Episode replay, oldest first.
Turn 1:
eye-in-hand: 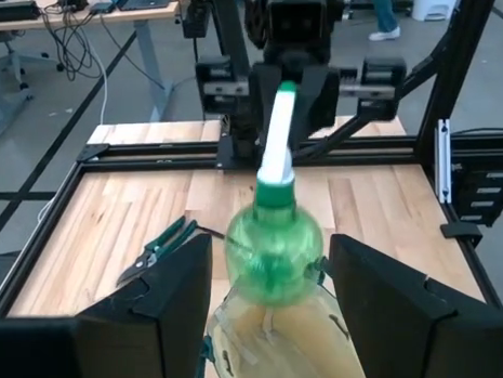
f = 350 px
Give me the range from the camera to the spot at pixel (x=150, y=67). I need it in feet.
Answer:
7.8 feet
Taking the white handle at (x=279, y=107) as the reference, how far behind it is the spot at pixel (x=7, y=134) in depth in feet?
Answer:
7.2 feet
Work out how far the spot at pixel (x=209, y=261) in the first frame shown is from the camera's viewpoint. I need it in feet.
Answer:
0.3 feet
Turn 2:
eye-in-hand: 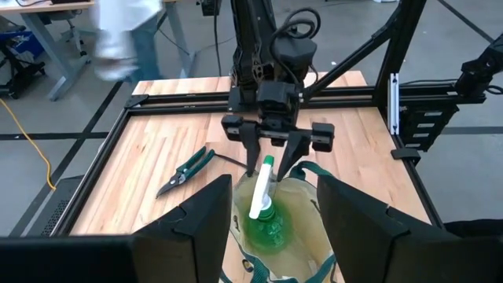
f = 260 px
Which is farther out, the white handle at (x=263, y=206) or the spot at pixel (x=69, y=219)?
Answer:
The spot at pixel (x=69, y=219)
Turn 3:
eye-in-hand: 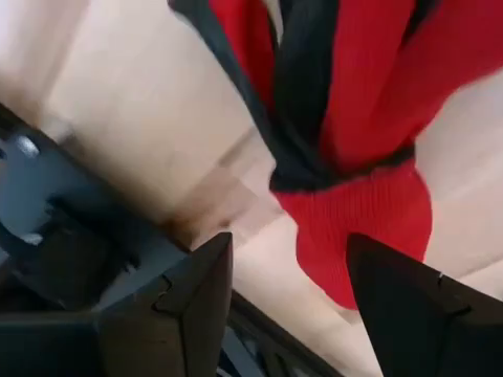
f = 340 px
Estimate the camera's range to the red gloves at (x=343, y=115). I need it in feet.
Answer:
0.3 feet
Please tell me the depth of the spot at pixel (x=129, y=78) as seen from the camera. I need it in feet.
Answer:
0.6 feet
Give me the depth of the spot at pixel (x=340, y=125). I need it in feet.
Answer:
0.3 feet
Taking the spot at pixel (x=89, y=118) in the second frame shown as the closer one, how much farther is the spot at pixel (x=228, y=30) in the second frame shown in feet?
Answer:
2.9 feet
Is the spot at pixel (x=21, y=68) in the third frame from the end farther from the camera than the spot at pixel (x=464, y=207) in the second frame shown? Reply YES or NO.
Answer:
YES
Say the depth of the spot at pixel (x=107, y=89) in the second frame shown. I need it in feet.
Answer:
8.0 feet
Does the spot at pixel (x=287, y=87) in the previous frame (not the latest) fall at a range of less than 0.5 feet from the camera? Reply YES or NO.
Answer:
NO
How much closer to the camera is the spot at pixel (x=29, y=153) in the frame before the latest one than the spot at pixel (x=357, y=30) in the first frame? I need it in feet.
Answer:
5.0 feet
